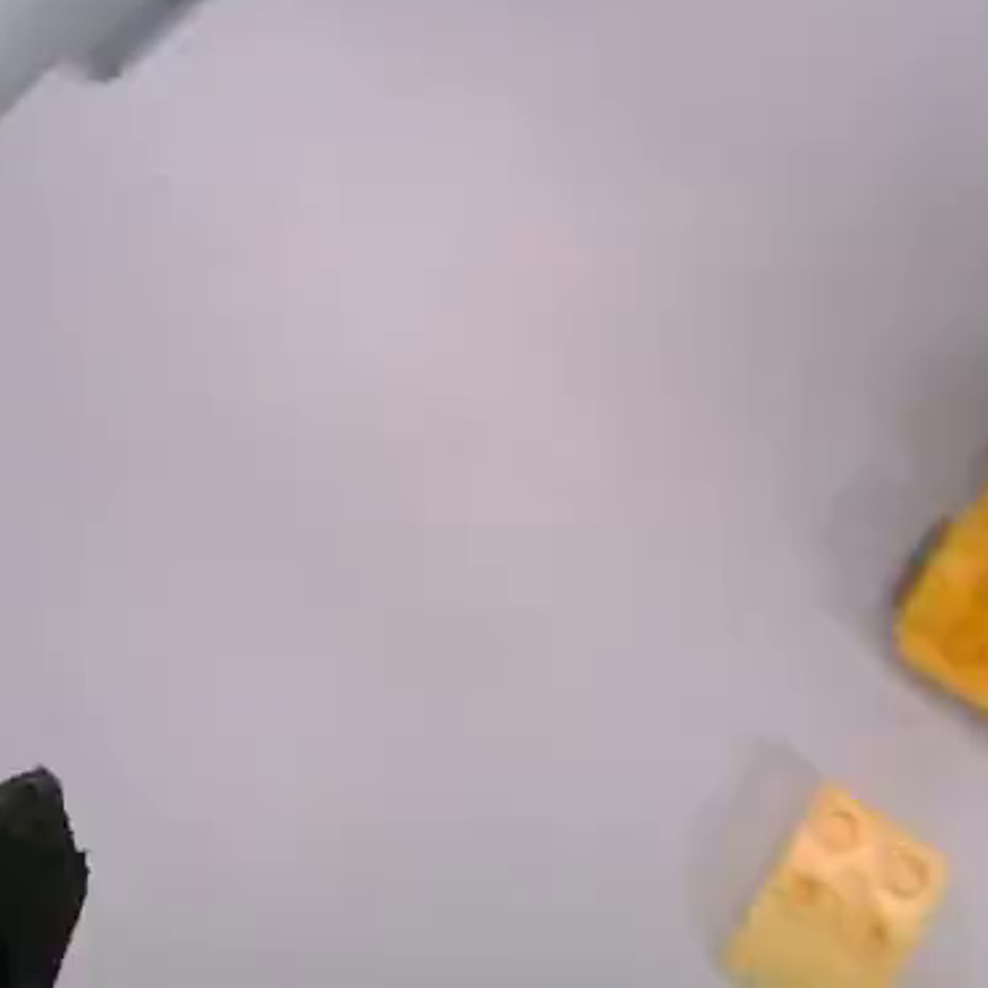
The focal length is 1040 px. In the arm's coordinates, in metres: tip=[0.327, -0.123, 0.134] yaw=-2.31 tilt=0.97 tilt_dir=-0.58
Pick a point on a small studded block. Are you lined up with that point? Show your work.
Small studded block: pixel (843, 917)
Where the gripper would land, going straight down: (735, 928)
Gap right in the image ~ 0.023 m
Gap up in the image ~ 0.002 m
Image right, in the arm's axes = (cos(yaw), sin(yaw)) = (cos(-2.31), sin(-2.31)) = (-0.674, -0.739)
Image up, in the arm's axes = (-sin(yaw), cos(yaw)) = (0.739, -0.674)
Move = gap right * image right + gap up * image up = 0.023 * (-0.674, -0.739) + 0.002 * (0.739, -0.674) = (-0.014, -0.018) m
Goal = tip + move = (0.327, -0.123) + (-0.014, -0.018) = (0.313, -0.141) m
Length of the move = sqrt((-0.014)**2 + (-0.018)**2) = 0.023 m
Lined up (within 0.02 m)? 0.023 >= 0.02, so no
